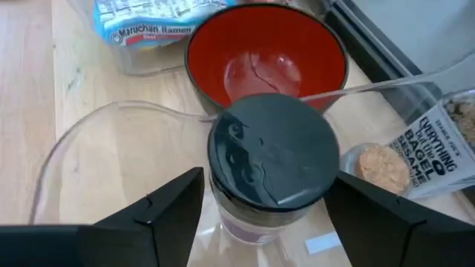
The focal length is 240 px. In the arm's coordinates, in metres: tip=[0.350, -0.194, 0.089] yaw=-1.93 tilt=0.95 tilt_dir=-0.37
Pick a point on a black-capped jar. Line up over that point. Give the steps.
Black-capped jar: pixel (271, 167)
Spot straight below the gripper: (261, 174)
Gap right in the image ≈ -0.001 m
Gap up in the image ≈ -0.012 m (measured in the arm's xy plane; from this camera angle, the point appears above the landing spot)
Image right, in the arm's axes = (cos(yaw), sin(yaw)) = (cos(-1.93), sin(-1.93)) = (-0.352, -0.936)
Image up, in the arm's axes = (-sin(yaw), cos(yaw)) = (0.936, -0.352)
Move = gap right * image right + gap up * image up = -0.001 * (-0.352, -0.936) + (-0.012) * (0.936, -0.352) = (-0.011, 0.005) m
Target = tip + move = (0.350, -0.194) + (-0.011, 0.005) = (0.339, -0.189) m
Distance to move = sqrt((-0.011)^2 + 0.005^2) = 0.012 m
Lined up before moving (within 0.02 m)? 0.012 < 0.02, so yes
